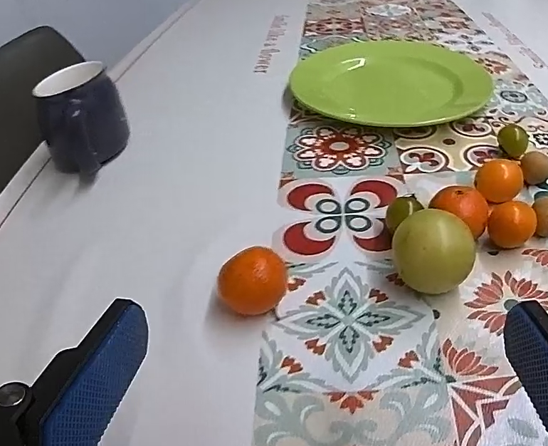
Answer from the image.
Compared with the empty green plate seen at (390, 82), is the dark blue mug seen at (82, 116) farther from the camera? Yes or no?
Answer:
no
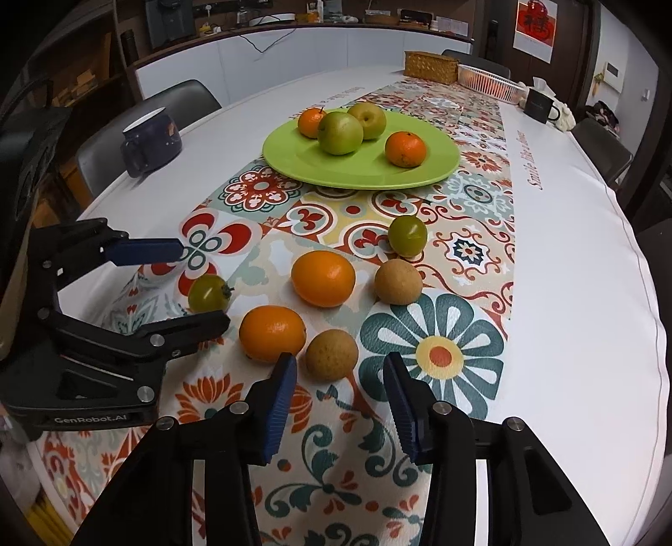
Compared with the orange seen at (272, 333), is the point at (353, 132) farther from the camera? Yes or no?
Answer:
yes
